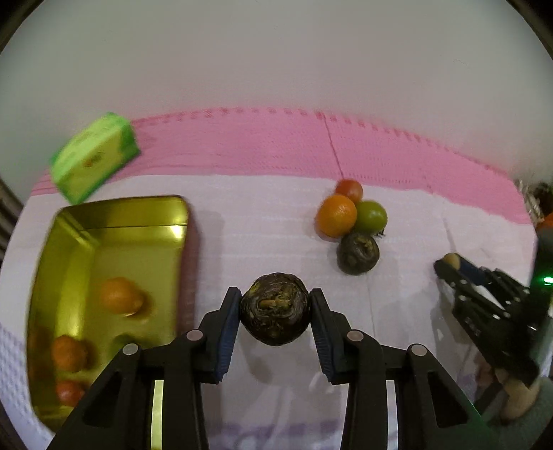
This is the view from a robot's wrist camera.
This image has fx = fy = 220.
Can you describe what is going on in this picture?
A black gripper holds a dark round fruit above a pink and white cloth, with an open box of fruit on the left and another robotic gripper on the right.

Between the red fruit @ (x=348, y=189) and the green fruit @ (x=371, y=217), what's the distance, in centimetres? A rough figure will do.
4 cm

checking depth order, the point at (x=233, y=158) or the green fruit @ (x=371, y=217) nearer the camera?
The green fruit @ (x=371, y=217)

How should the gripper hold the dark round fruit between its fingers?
Gently, without squeezing too hard

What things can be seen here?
There are two black grippers, several round fruits, an open yellowish box, a green block-like item and a pink and white cloth.

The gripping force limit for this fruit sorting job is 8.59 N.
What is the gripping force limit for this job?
8.59 N

